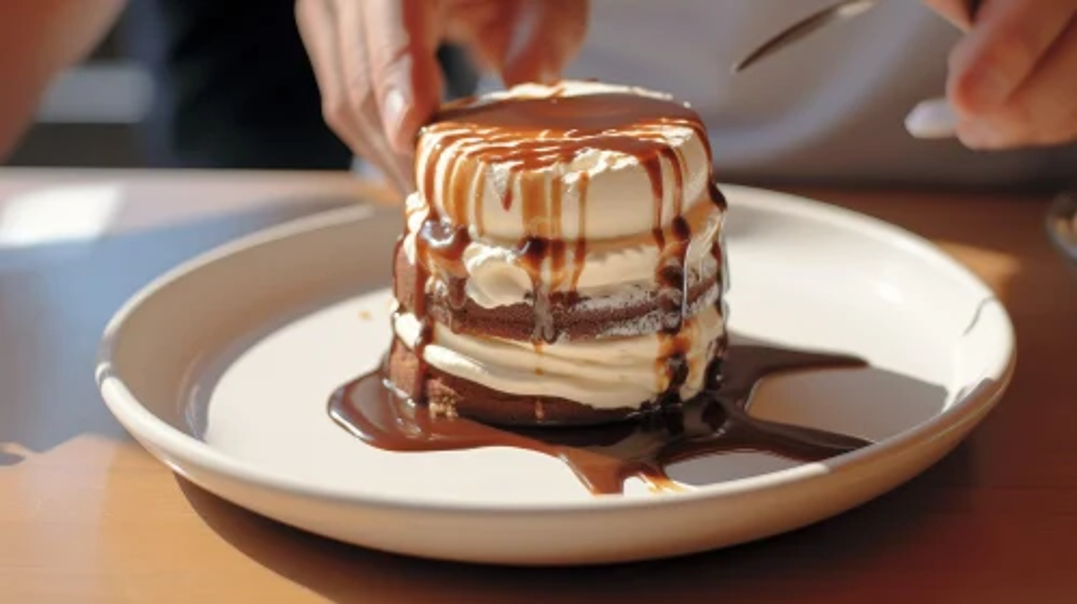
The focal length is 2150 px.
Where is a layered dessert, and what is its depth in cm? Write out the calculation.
Position in the image: (560, 259)
Opposite edges: (469, 415), (655, 95)
Size in the image = sqrt((655 - 469)**2 + (415 - 95)**2) = 370 px
Actual size ~ 9.5 cm
Depth = focal length * actual size / size in the image = 2150 * 9.5 / 370 = 55.2 cm
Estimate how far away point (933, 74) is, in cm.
75.4
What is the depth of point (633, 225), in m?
0.54
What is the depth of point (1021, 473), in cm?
52.8
